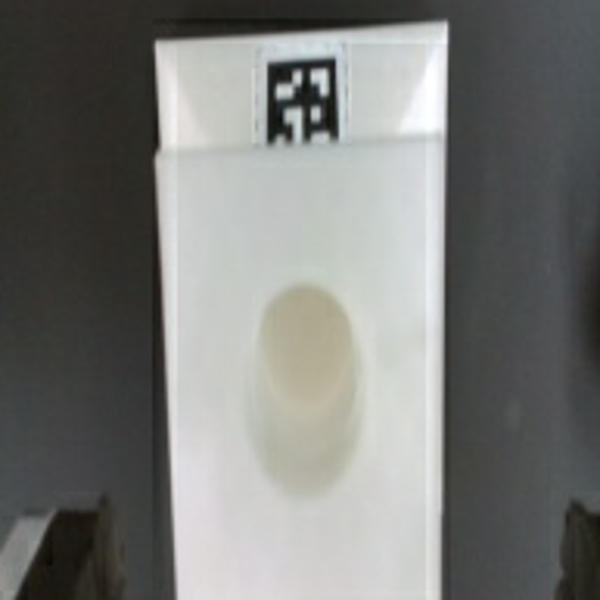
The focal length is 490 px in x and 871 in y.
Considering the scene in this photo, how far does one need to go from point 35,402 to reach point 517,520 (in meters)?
0.169

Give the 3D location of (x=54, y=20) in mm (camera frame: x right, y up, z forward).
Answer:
(-77, 50, 155)

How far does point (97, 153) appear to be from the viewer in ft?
0.526

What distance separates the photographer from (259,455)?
0.104 metres

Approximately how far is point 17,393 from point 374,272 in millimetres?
134

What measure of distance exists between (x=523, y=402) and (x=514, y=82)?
0.061 metres

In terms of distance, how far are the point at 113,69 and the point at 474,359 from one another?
0.130 metres

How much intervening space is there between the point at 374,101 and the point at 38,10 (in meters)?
0.106

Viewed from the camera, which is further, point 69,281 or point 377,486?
point 69,281

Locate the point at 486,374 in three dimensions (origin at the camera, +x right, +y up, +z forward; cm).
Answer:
(6.3, -1.4, 16.7)

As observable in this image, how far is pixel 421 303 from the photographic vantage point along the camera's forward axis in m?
0.100

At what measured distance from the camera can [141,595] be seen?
0.587ft

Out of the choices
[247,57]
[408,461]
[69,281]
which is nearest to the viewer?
[408,461]

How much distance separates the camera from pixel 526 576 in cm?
17.5

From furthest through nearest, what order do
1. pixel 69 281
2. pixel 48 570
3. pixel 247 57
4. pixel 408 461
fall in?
pixel 69 281
pixel 247 57
pixel 408 461
pixel 48 570

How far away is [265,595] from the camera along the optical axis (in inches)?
4.08

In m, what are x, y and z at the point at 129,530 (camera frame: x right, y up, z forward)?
(-0.061, -0.046, 0.176)

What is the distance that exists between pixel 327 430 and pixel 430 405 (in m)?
0.023

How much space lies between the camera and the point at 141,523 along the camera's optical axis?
0.176 metres

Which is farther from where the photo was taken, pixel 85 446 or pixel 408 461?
pixel 85 446

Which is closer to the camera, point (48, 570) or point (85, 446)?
point (48, 570)

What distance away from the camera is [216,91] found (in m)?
0.143

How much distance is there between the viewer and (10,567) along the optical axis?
2.79 inches
